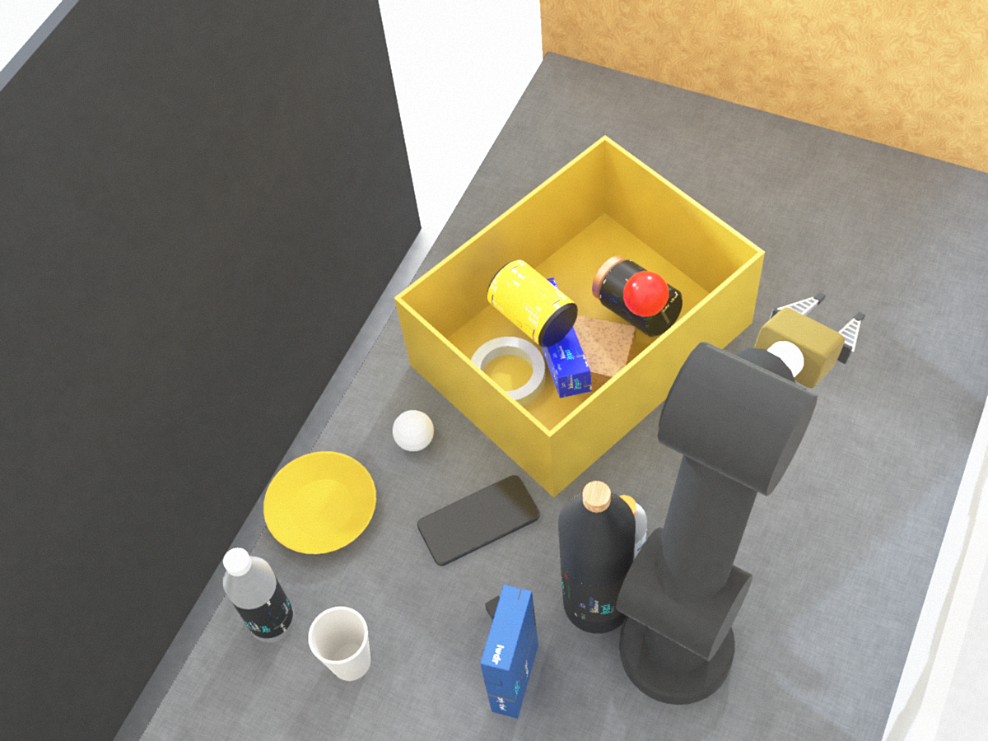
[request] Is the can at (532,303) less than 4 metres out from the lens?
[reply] Yes
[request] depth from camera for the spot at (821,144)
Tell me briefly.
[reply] About 2.03 metres from the camera.
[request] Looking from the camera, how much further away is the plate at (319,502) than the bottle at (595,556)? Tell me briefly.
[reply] Close to 0.32 metres.
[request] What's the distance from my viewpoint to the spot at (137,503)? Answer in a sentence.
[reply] It's roughly 2.09 metres from the lens.
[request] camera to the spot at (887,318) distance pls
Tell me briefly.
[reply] Depth: 1.85 metres.
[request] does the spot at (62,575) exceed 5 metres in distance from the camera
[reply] No
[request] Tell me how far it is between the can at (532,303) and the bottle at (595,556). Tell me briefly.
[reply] Roughly 0.41 metres.
